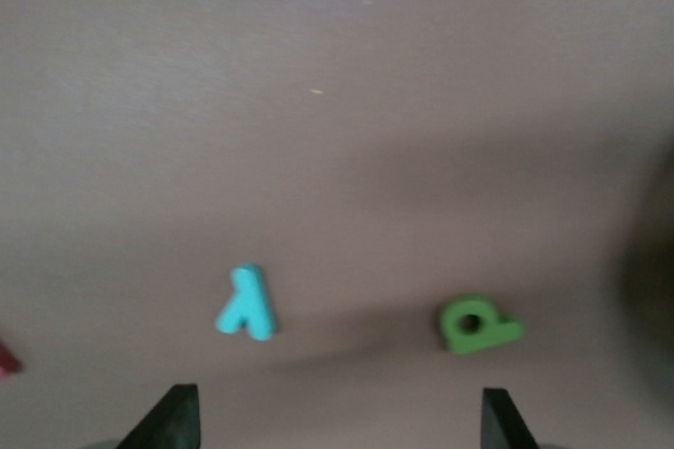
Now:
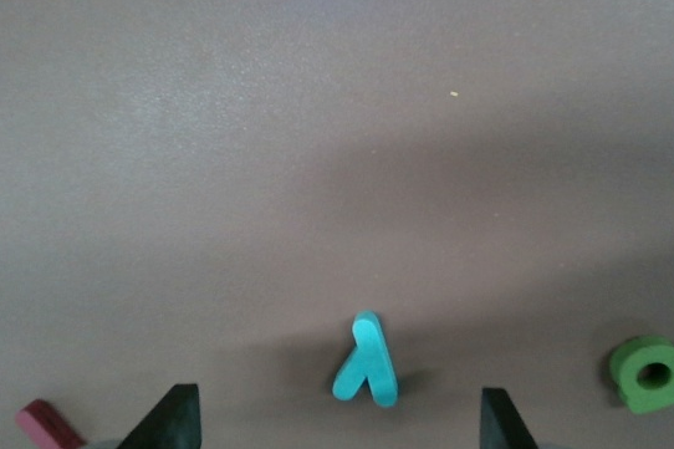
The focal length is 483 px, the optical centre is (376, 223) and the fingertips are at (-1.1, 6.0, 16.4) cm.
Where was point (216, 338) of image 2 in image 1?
[127, 278]
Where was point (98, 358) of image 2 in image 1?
[30, 293]
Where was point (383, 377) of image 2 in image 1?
[260, 317]
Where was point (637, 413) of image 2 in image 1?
[457, 355]
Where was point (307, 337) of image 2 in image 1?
[199, 281]
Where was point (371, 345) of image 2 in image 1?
[250, 290]
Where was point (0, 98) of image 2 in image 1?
out of view
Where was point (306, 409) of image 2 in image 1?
[197, 340]
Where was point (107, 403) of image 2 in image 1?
[36, 329]
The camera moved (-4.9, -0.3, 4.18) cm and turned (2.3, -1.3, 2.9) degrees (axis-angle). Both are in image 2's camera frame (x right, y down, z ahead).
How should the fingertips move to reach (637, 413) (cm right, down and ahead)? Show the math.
Same point in image 1: (457, 355)
Lens distortion: small
Without the rotation = (457, 355) rotated by (-2.3, 1.3, -2.9) degrees = (477, 372)
Disparity in x = 477 − 637 = -160 px
Pixels from centre = 477 − 376 = 101 px
Depth = (focal length × move right − pixels from centre × move ahead) ÷ disparity = (483 × (-4.9) − 101 × 4.18) ÷ (-160) = (-2366.7 − 422.18) ÷ (-160) = -2788.88 ÷ (-160) = 17.4 cm
Right of the camera = (x − centre x) × depth ÷ focal length = (637 − 376) × 17.4 ÷ 483 = 9.4 cm
Down from the camera = (y − centre y) × depth ÷ focal length = (413 − 223) × 17.4 ÷ 483 = 6.8 cm
From the fingertips = (right, down, depth) − fingertips = (9.4, 6.8, 17.4) − (-1.1, 6.0, 16.4) = (10.5, 0.8, 1.0) cm
If I closed now, would that point be between the fingertips? no
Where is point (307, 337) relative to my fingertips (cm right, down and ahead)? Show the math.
Same point in image 1: (199, 281)
Lens distortion: small
Without the rotation = (199, 281) rotated by (-2.3, 1.3, -2.9) degrees = (214, 309)
Disparity in x = 214 − 307 = -93 px
Pixels from centre = 214 − 376 = -162 px
Depth = (focal length × move right − pixels from centre × move ahead) ÷ disparity = (483 × (-4.9) − (-162) × 4.18) ÷ (-93) = (-2366.7 − (-677.16)) ÷ (-93) = -1689.54 ÷ (-93) = 18.2 cm
Right of the camera = (x − centre x) × depth ÷ focal length = (307 − 376) × 18.2 ÷ 483 = -2.6 cm
Down from the camera = (y − centre y) × depth ÷ focal length = (337 − 223) × 18.2 ÷ 483 = 4.3 cm
From the fingertips = (right, down, depth) − fingertips = (-2.6, 4.3, 18.2) − (-1.1, 6.0, 16.4) = (-1.5, -1.7, 1.8) cm
If I closed now, would that point be between the fingertips? no
